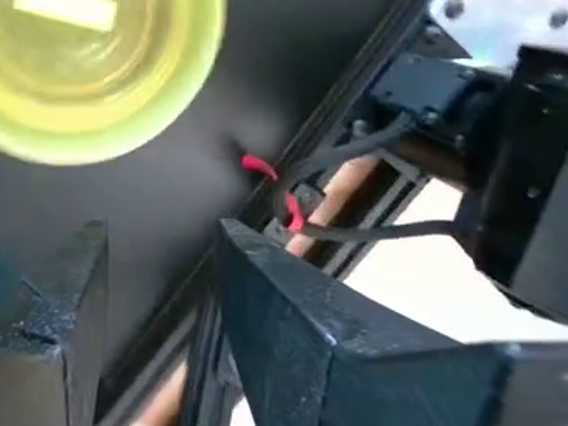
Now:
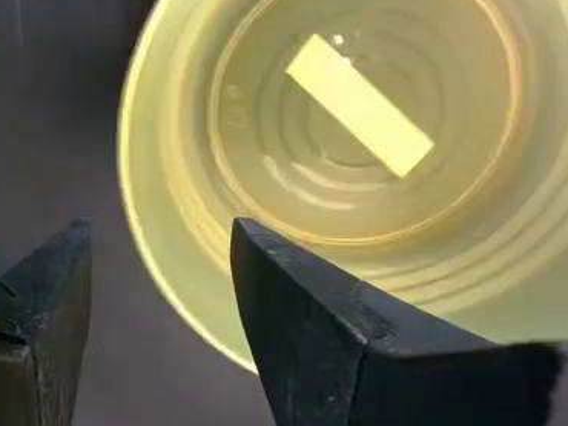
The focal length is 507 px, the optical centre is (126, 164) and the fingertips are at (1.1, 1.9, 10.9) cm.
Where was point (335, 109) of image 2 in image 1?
[51, 15]
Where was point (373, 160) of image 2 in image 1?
[90, 30]
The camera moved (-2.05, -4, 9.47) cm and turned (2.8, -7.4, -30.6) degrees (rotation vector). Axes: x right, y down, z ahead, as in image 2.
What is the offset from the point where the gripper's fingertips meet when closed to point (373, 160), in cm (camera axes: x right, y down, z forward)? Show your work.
In image 1: (90, 30)
Lens distortion: small
Corrected for the turn = (90, 30) rotated by (-2.8, 7.4, 30.6) degrees = (219, 72)
Parallax in x = 219 − 373 = -154 px
Pixels from centre = 219 − 126 = 93 px
Depth = (focal length × move right − pixels from centre × move ahead) ÷ parallax = (507 × (-2.05) − 93 × 9.47) ÷ (-154) = (-1039.35 − 880.71) ÷ (-154) = -1920.06 ÷ (-154) = 12.5 cm
Right of the camera = (x − centre x) × depth ÷ focal length = (373 − 126) × 12.5 ÷ 507 = 6.1 cm
Down from the camera = (y − centre y) × depth ÷ focal length = (160 − 164) × 12.5 ÷ 507 = -0.1 cm
From the fingertips = (right, down, depth) − fingertips = (6.1, -0.1, 12.5) − (1.1, 1.9, 10.9) = (5.0, -2.0, 1.6) cm
Would the fingertips close on that exact spot? no
